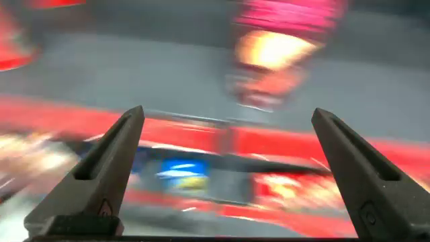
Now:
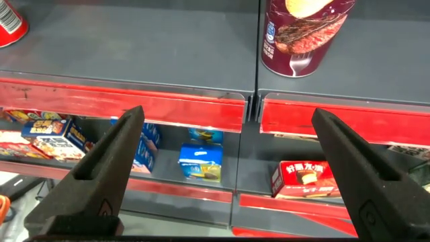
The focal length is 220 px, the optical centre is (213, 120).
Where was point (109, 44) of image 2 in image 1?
[104, 73]
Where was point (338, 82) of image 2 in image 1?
[299, 115]
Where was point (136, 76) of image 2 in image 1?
[128, 105]
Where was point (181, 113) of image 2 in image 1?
[167, 138]
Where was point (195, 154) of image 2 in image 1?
[180, 166]
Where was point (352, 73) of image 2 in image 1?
[311, 108]
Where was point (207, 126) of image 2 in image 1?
[189, 149]
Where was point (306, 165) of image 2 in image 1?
[282, 178]
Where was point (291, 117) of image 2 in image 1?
[261, 144]
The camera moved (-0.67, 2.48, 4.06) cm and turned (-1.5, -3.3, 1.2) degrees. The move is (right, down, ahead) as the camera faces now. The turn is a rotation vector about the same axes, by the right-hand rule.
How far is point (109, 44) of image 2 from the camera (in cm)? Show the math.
In image 1: (104, 73)
Lens distortion: small
With the camera's turn undone = (104, 73) rotated by (1.5, 3.3, -1.2) degrees = (118, 70)
Shift in y = 70 - 44 = 26 px
Pixels from centre = 70 - 120 = -50 px
Depth = (focal length * move down - pixels from centre * move ahead) / shift = (220 * 2.48 - (-50) * 4.06) / 26 = (545.6 - (-203)) / 26 = 748.6 / 26 = 28.8 cm
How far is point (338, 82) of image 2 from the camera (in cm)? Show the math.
In image 1: (299, 115)
Lens distortion: small
With the camera's turn undone = (299, 115) rotated by (1.5, 3.3, -1.2) degrees = (314, 107)
Shift in y = 107 - 82 = 25 px
Pixels from centre = 107 - 120 = -13 px
Depth = (focal length * move down - pixels from centre * move ahead) / shift = (220 * 2.48 - (-13) * 4.06) / 25 = (545.6 - (-52.78)) / 25 = 598.38 / 25 = 23.9 cm
